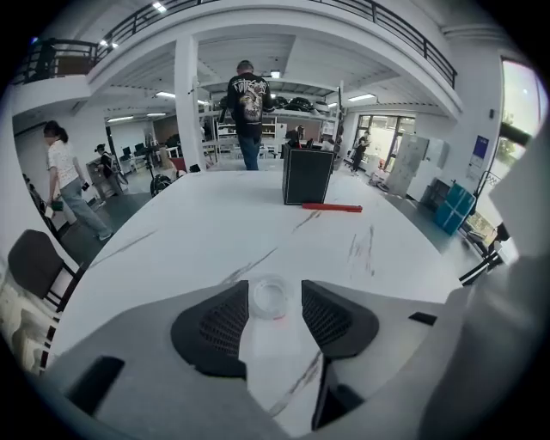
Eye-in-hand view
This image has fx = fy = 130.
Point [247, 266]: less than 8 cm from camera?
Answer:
no
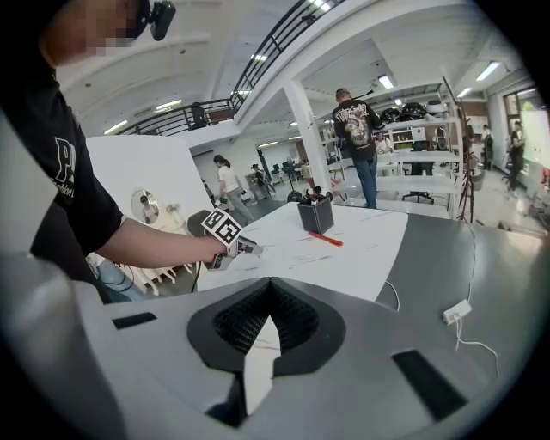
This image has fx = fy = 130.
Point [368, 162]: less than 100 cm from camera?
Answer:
no
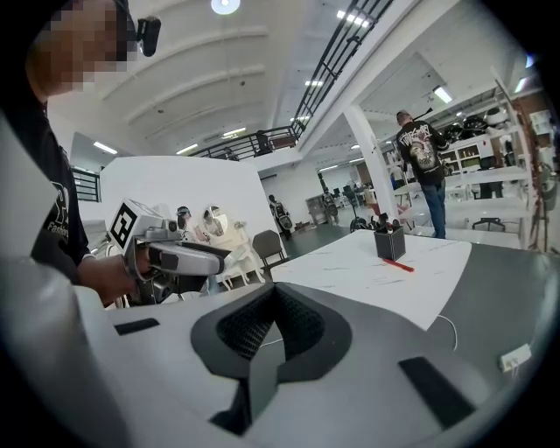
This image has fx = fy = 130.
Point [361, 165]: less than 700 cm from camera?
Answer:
yes
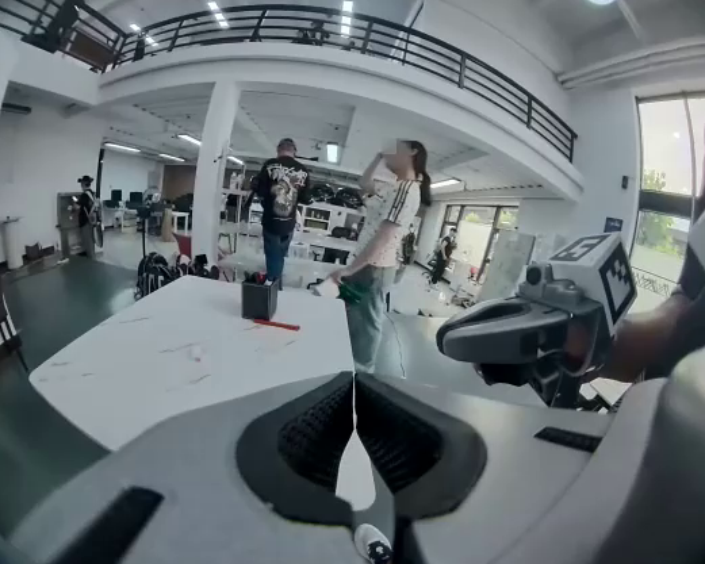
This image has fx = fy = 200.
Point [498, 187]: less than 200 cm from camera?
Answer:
no
